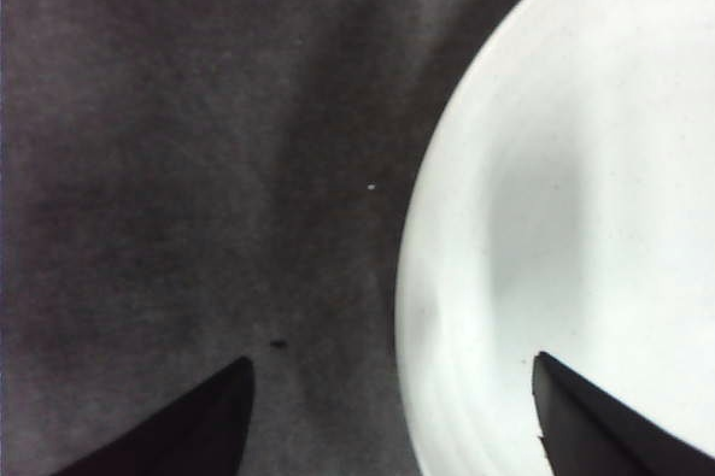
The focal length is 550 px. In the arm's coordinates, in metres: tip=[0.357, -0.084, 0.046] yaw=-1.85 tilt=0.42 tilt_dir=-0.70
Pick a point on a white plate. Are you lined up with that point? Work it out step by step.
White plate: at (628, 191)
Going straight down, the gripper lands at: (395, 366)
Error right in the picture ~ 0.072 m
Error up in the picture ~ 0.043 m
Picture right, in the arm's axes = (cos(yaw), sin(yaw)) = (cos(-1.85), sin(-1.85)) = (-0.276, -0.961)
Picture up, in the arm's axes = (-sin(yaw), cos(yaw)) = (0.961, -0.276)
Move = error right * picture right + error up * picture up = 0.072 * (-0.276, -0.961) + 0.043 * (0.961, -0.276) = (0.021, -0.081) m
Target = tip + move = (0.357, -0.084) + (0.021, -0.081) = (0.378, -0.165) m
Distance to move = sqrt(0.021**2 + (-0.081)**2) = 0.084 m
Lined up (within 0.02 m)? 0.084 >= 0.02, so no
